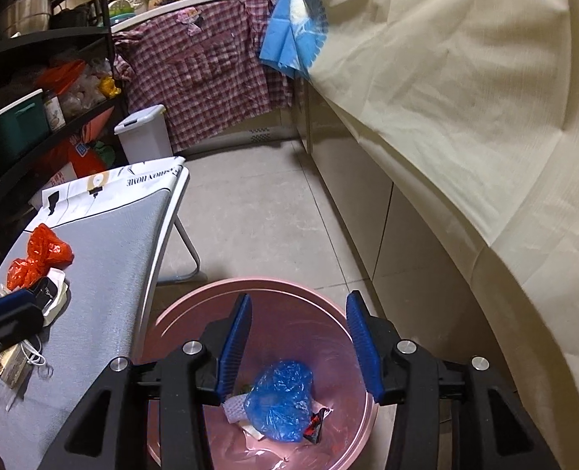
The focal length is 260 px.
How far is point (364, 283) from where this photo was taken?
1.990 ft

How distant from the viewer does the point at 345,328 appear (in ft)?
0.82

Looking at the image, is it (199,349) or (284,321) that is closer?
(199,349)

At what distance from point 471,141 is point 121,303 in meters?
0.32

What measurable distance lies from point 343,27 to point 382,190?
0.25m

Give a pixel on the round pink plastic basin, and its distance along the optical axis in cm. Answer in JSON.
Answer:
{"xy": [181, 310], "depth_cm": 27.5}

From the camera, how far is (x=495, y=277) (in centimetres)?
9.1

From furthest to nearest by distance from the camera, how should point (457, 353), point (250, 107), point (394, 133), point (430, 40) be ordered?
point (250, 107)
point (457, 353)
point (394, 133)
point (430, 40)

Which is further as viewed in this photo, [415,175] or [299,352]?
[299,352]

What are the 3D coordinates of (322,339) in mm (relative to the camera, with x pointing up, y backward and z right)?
(-130, -300, 40)

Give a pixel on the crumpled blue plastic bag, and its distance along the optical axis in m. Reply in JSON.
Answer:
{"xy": [281, 398], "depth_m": 0.343}

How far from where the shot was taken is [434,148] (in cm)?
13.6

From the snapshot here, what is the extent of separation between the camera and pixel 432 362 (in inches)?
2.56

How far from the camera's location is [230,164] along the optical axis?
112.7cm

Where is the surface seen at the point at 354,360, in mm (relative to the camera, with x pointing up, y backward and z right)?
(-128, -235, 66)

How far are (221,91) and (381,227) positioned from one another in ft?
3.29

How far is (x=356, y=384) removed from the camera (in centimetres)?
23.1

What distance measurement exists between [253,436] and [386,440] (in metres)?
0.24

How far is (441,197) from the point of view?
0.13 metres
